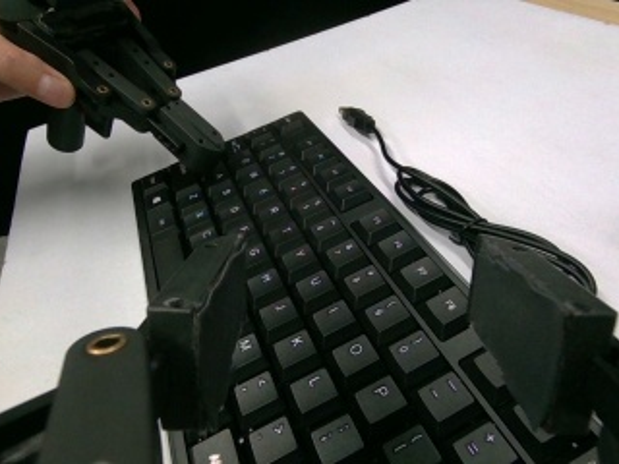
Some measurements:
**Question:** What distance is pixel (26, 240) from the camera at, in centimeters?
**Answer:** Approximately 28.6 centimeters.

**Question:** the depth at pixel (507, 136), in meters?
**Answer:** Approximately 0.264 meters.

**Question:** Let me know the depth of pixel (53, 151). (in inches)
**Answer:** Approximately 14.8 inches.

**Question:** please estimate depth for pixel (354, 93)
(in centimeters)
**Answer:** Approximately 34.6 centimeters.

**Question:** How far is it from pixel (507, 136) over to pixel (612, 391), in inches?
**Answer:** Approximately 9.3 inches.

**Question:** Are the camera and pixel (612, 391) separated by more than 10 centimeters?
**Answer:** Nope.

